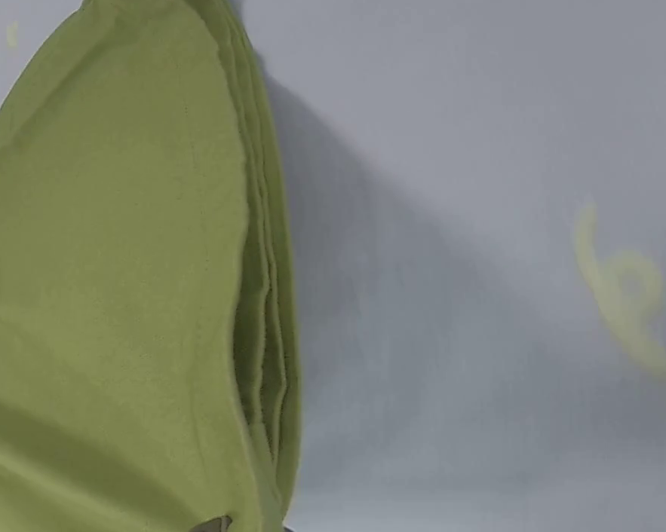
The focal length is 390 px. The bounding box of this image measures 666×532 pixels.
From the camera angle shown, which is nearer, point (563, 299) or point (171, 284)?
point (563, 299)

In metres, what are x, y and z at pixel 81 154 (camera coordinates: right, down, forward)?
(-0.123, -0.062, 0.169)

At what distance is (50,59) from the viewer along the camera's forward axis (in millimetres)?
179

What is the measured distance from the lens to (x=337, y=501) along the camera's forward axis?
0.125m

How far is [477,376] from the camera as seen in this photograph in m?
0.115

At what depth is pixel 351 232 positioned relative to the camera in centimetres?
13.4

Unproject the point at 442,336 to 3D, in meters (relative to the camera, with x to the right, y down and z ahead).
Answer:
(0.034, 0.021, 0.120)

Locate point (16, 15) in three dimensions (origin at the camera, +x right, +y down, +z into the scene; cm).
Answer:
(-26.8, -24.8, 25.4)

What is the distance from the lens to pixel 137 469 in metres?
0.145

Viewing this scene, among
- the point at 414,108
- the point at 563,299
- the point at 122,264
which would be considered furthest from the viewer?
the point at 122,264

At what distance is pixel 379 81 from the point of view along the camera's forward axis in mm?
135

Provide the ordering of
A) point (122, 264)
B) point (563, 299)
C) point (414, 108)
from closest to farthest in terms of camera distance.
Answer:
point (563, 299) → point (414, 108) → point (122, 264)

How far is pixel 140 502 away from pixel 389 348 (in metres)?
0.130

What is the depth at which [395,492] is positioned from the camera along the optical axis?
0.389 ft

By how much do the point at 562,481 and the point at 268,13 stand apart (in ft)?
0.657

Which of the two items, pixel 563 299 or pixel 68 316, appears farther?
pixel 68 316

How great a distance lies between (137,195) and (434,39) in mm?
129

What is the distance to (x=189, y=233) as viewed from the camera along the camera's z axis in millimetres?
141

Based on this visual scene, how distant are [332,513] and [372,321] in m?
0.071

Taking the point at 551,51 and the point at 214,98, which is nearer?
the point at 551,51

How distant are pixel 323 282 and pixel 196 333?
1.97 inches

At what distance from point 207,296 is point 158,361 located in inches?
1.51

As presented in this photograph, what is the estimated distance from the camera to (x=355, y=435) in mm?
126
